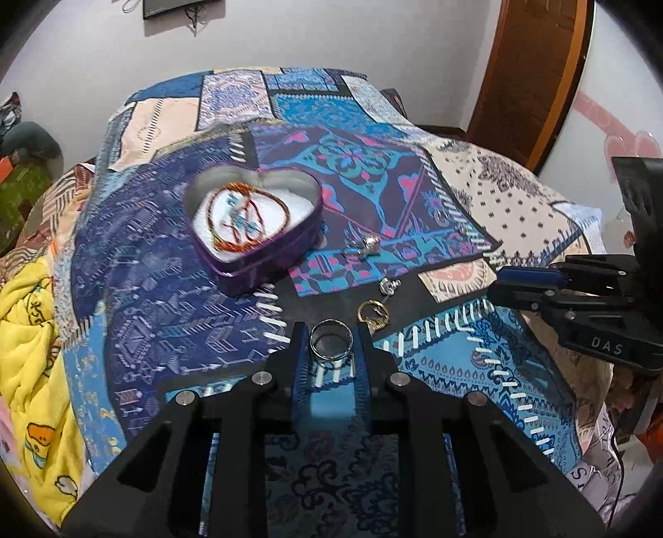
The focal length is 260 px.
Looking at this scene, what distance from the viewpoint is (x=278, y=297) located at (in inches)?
6.05

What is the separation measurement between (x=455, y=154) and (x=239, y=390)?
0.388m

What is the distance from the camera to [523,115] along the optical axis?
1186mm

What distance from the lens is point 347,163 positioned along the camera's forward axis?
0.755ft

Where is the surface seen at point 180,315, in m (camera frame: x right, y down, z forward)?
(-0.093, 0.030, 0.134)

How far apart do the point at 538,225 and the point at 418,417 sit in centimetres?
24.1

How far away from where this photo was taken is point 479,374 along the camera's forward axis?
12.5 cm

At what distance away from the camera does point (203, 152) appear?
216 millimetres

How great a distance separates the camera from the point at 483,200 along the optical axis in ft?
0.817

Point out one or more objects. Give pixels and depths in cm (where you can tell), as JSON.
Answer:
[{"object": "patchwork bed cover", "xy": [174, 314], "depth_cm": 13.4}, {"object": "purple heart-shaped tin", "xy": [248, 275], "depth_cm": 14.3}, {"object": "yellow blanket", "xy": [29, 331]}, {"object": "small silver stud", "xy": [389, 285], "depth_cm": 17.1}, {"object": "orange beaded bracelet", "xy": [248, 223]}, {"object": "gold ring", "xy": [373, 316]}]

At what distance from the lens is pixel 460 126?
1.833 m

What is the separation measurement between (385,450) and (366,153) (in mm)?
262

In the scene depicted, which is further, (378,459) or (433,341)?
(433,341)

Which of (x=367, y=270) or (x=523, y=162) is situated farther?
(x=523, y=162)

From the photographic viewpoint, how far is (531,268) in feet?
0.480

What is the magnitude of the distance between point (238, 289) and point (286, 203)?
0.073 metres

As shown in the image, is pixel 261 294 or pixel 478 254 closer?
pixel 261 294

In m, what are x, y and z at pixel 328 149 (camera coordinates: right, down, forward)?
(-0.004, -0.121, 0.242)
